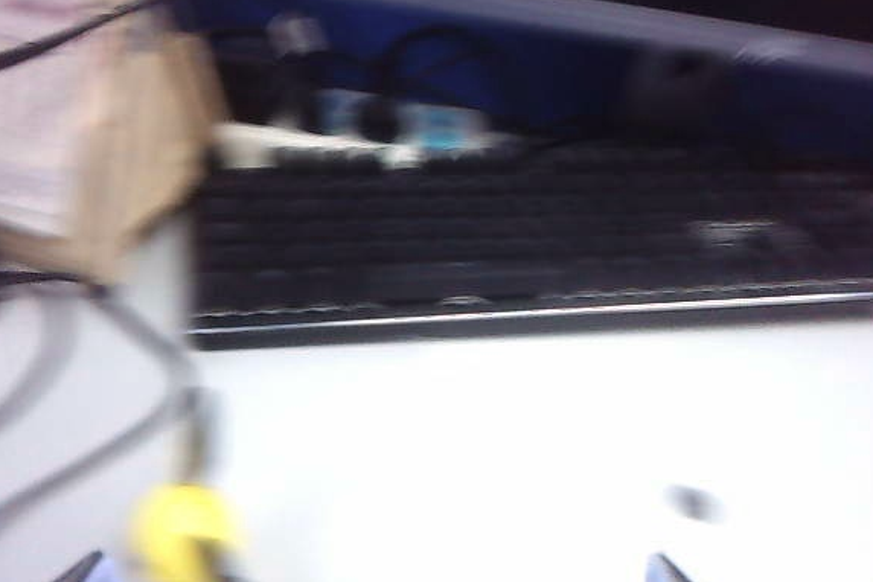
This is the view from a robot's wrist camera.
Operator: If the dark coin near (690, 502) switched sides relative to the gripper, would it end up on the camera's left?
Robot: yes
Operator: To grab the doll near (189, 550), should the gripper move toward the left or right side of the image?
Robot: left
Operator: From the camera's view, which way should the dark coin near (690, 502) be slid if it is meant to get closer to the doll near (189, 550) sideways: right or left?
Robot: left
